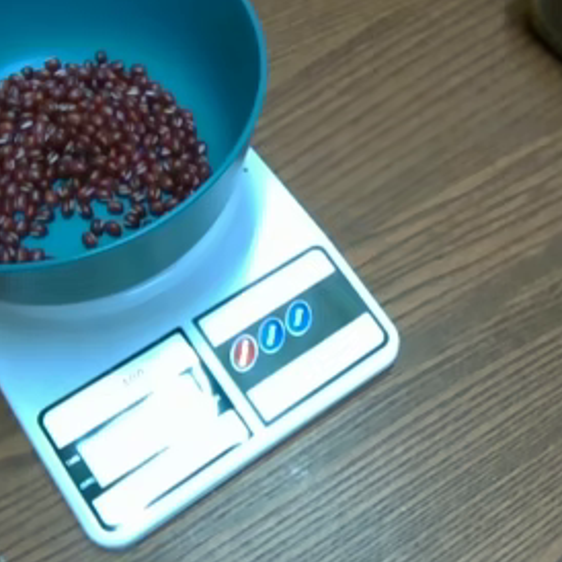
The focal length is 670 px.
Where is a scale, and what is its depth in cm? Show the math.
Position in the image: (165, 378)
Endpoints: (24, 425), (324, 237)
Apparent span = √((324 − 24)² + (425 − 237)²) = 354 px
True span ≈ 15.0 cm
Depth = focal length × true span ÷ apparent span = 670 × 15.0 ÷ 354 = 28.4 cm
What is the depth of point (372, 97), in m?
0.372
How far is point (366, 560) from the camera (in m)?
0.267
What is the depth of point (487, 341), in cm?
31.2
